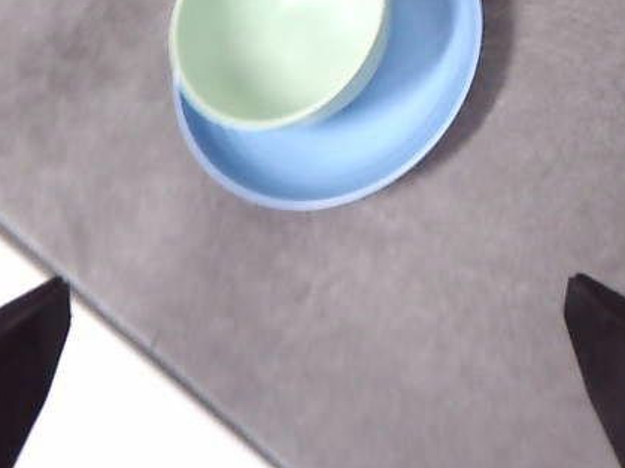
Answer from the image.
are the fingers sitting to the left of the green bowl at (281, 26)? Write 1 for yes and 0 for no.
0
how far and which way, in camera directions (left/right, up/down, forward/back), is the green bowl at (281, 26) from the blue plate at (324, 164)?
left 27 millimetres, up 87 millimetres, forward 34 millimetres
